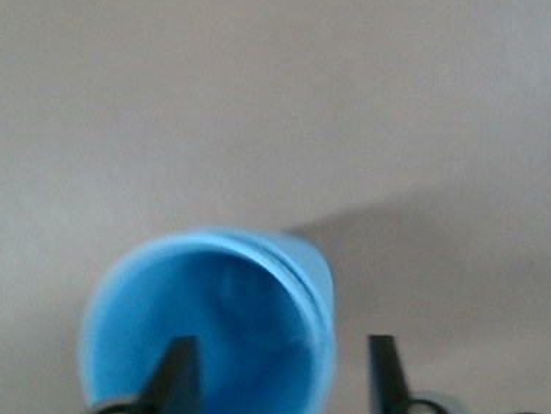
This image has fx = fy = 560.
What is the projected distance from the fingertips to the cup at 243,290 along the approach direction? Roughly 11.7 centimetres.
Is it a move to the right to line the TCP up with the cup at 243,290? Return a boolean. False
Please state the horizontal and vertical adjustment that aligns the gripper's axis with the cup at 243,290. Left: 2.6 centimetres, down: 2.0 centimetres.
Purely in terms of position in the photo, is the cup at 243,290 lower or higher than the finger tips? Higher.
